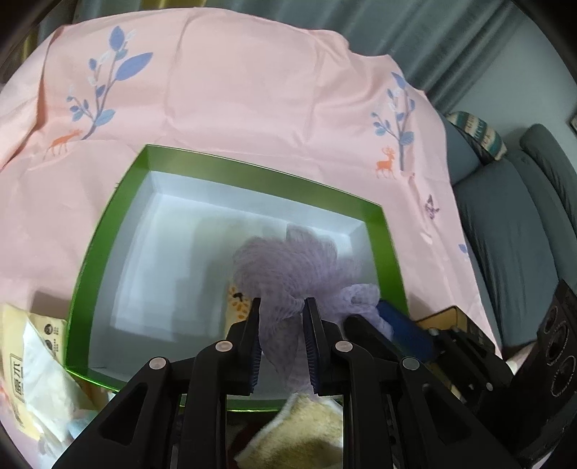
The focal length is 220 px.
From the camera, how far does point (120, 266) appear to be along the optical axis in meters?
0.16

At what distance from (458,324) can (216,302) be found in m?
0.26

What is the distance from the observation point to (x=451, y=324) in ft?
0.61

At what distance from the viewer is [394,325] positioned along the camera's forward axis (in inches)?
4.76

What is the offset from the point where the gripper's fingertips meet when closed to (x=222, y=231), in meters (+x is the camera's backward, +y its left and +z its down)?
(-0.101, 0.069, -0.051)

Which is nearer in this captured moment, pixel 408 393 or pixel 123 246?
pixel 408 393

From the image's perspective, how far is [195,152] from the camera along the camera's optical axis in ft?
0.59

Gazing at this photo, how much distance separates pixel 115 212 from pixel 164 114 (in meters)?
0.23

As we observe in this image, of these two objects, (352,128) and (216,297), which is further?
(352,128)

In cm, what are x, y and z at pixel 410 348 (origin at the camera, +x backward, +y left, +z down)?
(-11.2, -7.7, 6.3)

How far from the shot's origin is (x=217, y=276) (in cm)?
20.6

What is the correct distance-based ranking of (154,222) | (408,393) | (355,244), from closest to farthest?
(408,393) → (154,222) → (355,244)

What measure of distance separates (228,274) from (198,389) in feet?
0.53

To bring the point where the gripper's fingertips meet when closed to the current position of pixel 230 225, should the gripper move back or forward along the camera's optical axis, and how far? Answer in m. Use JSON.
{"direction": "forward", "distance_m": 0.108}

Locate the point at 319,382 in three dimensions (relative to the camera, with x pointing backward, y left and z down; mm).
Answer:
(-65, -11, 46)

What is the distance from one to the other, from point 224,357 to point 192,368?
0.047 feet

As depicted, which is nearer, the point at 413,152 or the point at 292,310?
the point at 292,310

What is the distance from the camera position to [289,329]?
0.414 ft

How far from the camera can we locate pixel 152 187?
0.21m

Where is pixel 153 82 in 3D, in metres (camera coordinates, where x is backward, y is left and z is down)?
(-0.225, 0.204, -0.251)

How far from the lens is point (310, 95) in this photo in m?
0.33

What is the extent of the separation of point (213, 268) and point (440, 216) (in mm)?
519

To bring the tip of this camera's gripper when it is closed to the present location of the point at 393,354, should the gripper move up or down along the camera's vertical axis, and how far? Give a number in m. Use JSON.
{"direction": "down", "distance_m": 0.019}

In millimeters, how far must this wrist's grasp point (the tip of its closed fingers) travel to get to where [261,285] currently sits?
19

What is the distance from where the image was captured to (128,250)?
0.17 meters

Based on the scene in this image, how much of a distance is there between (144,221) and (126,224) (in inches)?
1.45

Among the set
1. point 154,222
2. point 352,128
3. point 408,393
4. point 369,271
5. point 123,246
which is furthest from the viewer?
point 352,128
